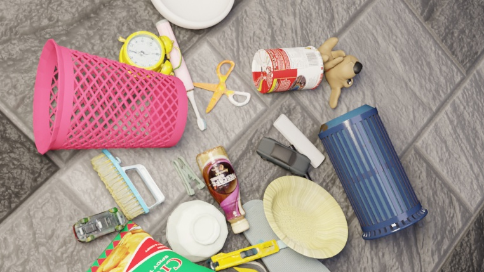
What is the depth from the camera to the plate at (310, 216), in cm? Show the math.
Edges: (265, 216), (345, 216)
Physical size parallel to the image plane: about 15.5 cm
Size in pixels = 345 - 265 = 80 px
Focal length: about 580 px
Depth = focal length * physical size / size in pixels = 580 * 15.5 / 80 = 112.4 cm
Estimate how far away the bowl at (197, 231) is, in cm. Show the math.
Edges: (165, 231), (228, 231)
Physical size parallel to the image plane: about 11.5 cm
Size in pixels = 228 - 165 = 63 px
Depth = focal length * physical size / size in pixels = 580 * 11.5 / 63 = 105.9 cm
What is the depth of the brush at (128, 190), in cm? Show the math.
Edges: (105, 149), (148, 213)
Physical size parallel to the image plane: about 13.6 cm
Size in pixels = sqrt((148 - 105)^2 + (213 - 149)^2) = 77 px
Depth = focal length * physical size / size in pixels = 580 * 13.6 / 77 = 102.4 cm
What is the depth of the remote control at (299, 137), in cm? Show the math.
Edges: (277, 118), (321, 163)
Physical size parallel to the image plane: about 13.0 cm
Size in pixels = sqrt((321 - 277)^2 + (163 - 118)^2) = 63 px
Depth = focal length * physical size / size in pixels = 580 * 13.0 / 63 = 119.7 cm
